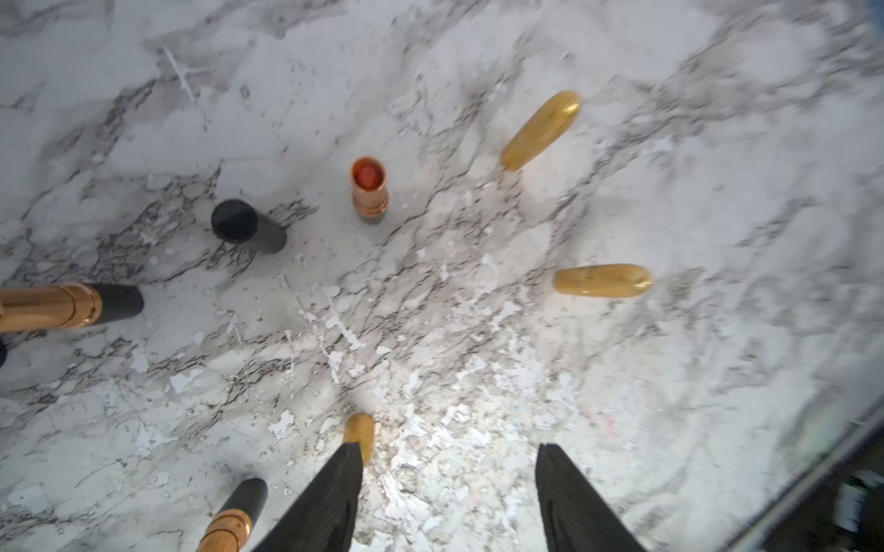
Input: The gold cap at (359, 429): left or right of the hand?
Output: left
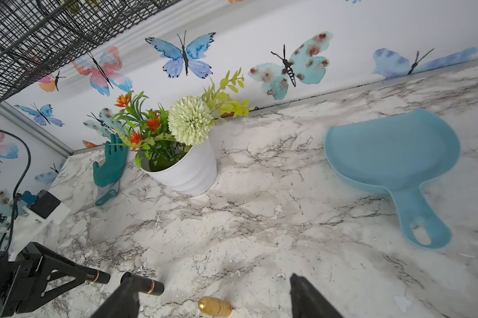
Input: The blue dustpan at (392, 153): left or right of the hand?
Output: right
